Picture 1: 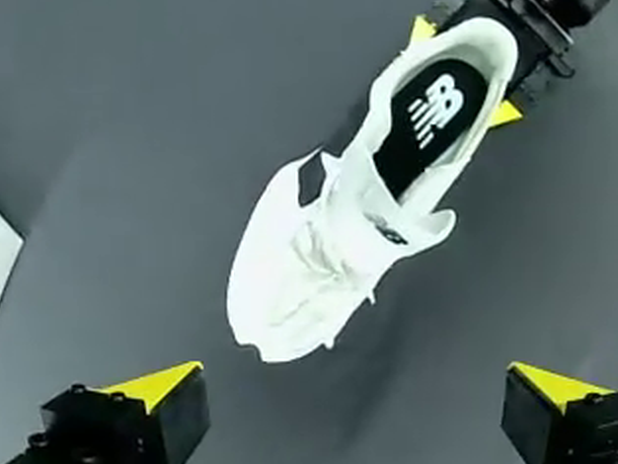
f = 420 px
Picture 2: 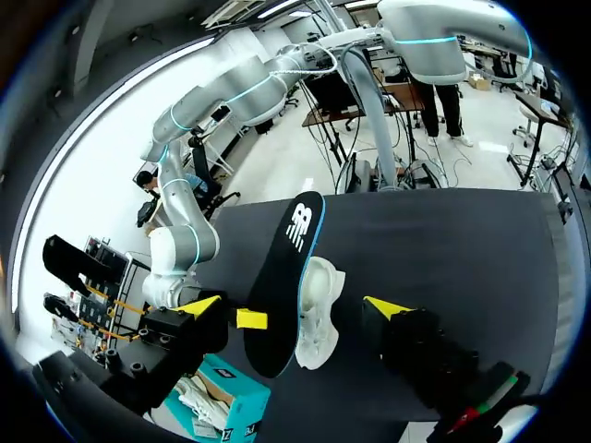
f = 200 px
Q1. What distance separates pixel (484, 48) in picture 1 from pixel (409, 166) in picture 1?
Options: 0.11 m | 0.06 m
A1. 0.11 m

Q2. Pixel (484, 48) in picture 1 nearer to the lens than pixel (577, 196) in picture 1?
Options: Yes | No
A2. Yes

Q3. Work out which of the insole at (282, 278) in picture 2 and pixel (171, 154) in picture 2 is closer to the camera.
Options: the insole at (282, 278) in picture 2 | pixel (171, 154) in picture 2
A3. the insole at (282, 278) in picture 2

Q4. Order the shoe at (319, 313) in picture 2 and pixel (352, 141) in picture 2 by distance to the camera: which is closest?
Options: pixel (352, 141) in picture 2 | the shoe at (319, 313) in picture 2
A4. the shoe at (319, 313) in picture 2

